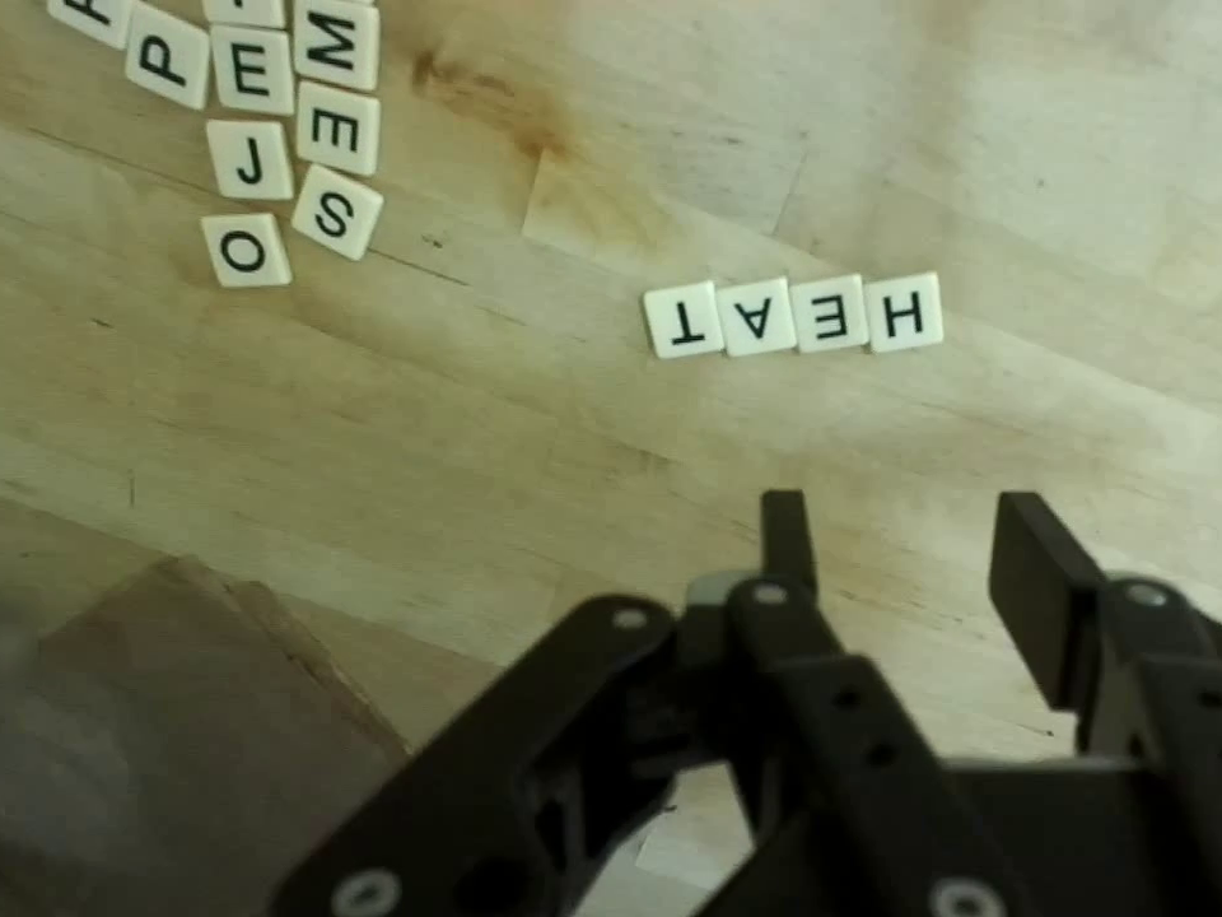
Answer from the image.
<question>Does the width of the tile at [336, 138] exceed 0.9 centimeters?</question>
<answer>yes</answer>
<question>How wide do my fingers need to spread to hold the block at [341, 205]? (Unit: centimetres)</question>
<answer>1.9 centimeters</answer>
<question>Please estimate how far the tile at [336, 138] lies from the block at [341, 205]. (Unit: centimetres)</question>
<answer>1.7 centimeters</answer>
